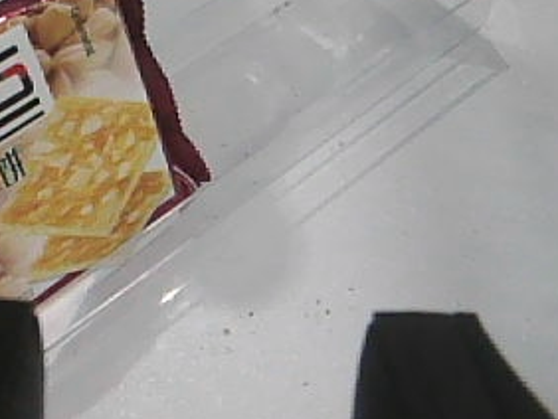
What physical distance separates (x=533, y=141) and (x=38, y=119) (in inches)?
9.02

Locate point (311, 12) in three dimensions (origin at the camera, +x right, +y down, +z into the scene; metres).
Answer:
(0.016, -0.098, 0.481)

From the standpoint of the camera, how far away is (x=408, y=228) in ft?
1.363

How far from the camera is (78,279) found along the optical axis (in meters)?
0.371

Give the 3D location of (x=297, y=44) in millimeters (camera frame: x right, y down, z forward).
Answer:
(9, -80, 469)

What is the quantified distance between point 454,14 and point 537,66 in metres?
0.048

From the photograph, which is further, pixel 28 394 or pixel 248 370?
pixel 248 370

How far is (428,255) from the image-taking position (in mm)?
408

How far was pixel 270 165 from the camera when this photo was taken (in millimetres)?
430

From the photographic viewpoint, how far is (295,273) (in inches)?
15.76

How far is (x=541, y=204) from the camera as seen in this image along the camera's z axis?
424 millimetres

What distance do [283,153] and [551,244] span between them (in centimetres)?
11.8

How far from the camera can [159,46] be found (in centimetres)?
46.5

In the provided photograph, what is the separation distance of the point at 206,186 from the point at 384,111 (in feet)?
0.302

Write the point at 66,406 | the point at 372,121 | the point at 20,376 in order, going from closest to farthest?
the point at 20,376 < the point at 66,406 < the point at 372,121

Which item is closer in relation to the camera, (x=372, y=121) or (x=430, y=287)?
(x=430, y=287)

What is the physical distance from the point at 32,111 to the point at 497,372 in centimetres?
24.2

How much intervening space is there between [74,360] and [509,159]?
0.207 m

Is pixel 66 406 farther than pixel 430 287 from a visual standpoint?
No

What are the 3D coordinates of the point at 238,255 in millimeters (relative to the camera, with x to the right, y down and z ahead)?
(-17, 19, 403)

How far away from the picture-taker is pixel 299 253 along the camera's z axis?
0.406 meters

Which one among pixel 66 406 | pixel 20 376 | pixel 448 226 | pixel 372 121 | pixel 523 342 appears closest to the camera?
pixel 20 376

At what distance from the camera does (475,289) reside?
400mm
